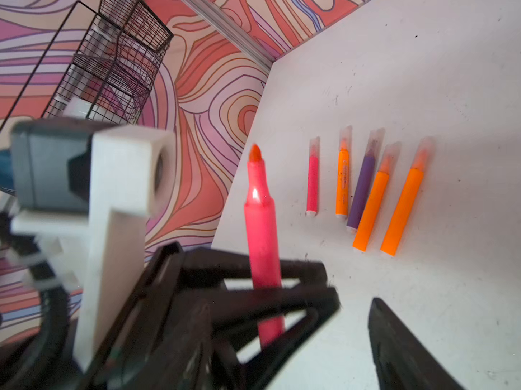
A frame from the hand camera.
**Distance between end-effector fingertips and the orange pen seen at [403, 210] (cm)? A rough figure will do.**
22 cm away.

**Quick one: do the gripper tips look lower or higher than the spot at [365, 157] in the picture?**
The gripper tips are lower in the picture.

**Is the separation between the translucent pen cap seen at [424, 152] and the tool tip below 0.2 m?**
no

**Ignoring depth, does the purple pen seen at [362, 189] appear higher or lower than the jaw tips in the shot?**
In the shot, the purple pen seen at [362, 189] appears higher than the jaw tips.

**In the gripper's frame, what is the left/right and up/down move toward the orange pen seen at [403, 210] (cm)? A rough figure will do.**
You'd move 13 cm right and 7 cm down.

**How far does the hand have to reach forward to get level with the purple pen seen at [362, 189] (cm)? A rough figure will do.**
Approximately 21 cm.

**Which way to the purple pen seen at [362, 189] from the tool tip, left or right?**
My answer: right.

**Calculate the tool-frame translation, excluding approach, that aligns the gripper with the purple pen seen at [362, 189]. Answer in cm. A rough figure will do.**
You'd move 10 cm right and 7 cm down.

